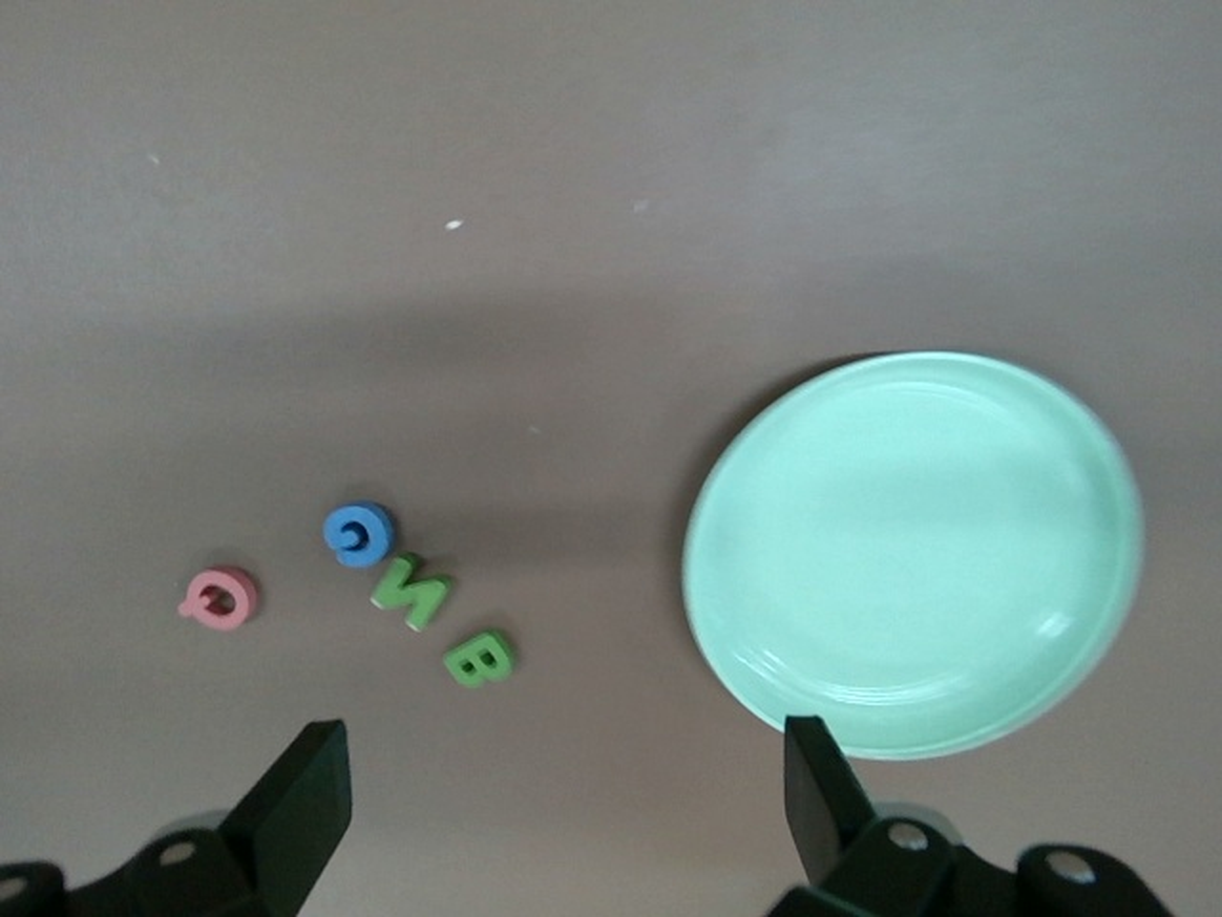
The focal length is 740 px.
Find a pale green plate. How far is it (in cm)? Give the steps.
Pixel: (913, 549)
Opposite edges: (686, 555), (1138, 555)
Apparent span = 1138 - 686 = 452 px
Actual span ≈ 20.0 cm
Depth = focal length · actual span / apparent span = 740 · 20.0 / 452 = 32.7 cm
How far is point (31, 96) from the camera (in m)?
0.316
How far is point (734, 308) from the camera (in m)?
0.327
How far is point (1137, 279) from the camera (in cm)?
31.6
